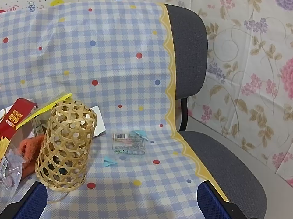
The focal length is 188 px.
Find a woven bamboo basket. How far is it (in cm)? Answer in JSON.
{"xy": [67, 145], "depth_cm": 24.8}
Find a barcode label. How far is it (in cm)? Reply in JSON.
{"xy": [2, 166], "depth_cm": 28.8}
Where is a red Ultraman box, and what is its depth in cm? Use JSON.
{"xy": [4, 137], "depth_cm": 31.5}
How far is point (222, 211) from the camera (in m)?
0.074
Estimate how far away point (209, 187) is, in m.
0.094
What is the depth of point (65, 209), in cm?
26.9
